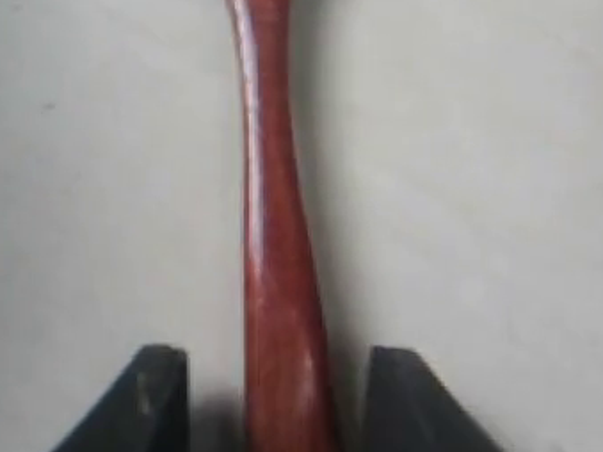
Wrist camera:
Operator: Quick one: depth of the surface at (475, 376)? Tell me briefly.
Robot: Approximately 13.8 cm.
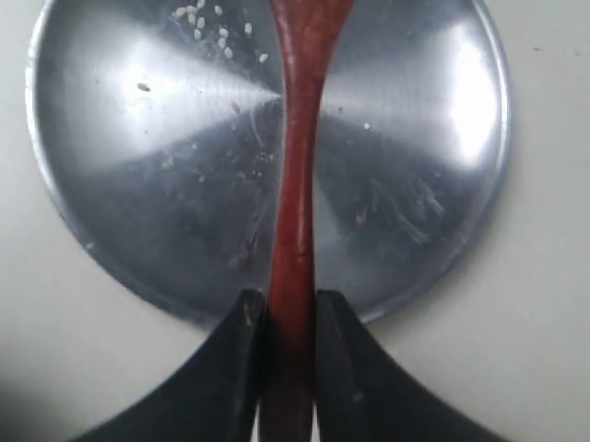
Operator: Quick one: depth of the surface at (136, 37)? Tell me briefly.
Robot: Approximately 17.9 cm.
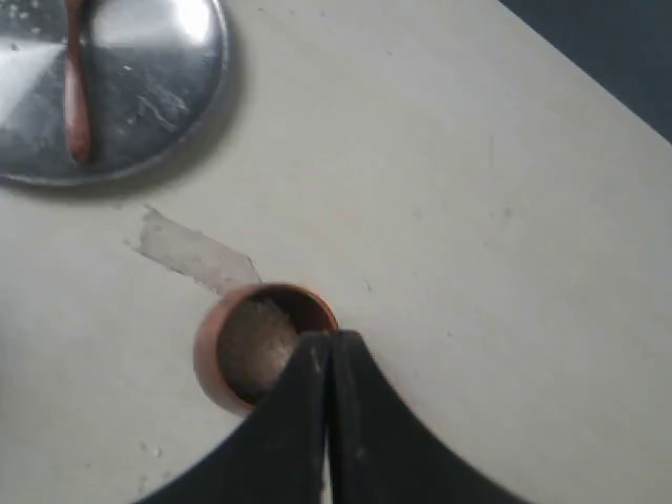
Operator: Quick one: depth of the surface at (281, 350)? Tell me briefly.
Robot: Approximately 31.2 cm.
